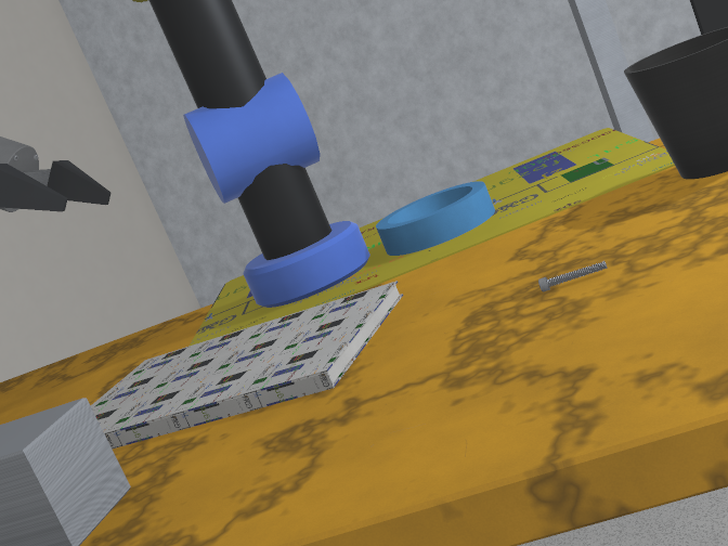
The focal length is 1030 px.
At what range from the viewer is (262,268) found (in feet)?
2.73

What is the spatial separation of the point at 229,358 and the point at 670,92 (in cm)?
34.0

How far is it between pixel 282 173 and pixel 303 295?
0.10 meters

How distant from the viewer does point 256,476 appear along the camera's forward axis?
0.50 metres

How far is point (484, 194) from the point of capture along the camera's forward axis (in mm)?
840

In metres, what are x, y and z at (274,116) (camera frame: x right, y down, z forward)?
(-0.071, -0.123, 0.814)

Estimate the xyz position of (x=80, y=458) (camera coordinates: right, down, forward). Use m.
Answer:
(-0.145, 0.095, 0.527)

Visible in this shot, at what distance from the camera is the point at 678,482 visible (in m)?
0.38

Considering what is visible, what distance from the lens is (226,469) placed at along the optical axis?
527 millimetres

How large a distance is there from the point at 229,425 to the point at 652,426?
11.10 inches

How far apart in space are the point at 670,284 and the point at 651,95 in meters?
0.20

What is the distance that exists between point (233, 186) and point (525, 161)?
1.075ft

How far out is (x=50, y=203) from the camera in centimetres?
84.8

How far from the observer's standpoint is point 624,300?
528mm

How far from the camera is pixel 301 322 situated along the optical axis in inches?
28.13

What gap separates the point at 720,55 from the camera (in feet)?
2.15

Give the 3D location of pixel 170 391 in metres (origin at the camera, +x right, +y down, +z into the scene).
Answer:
(-0.127, 0.078, 0.678)
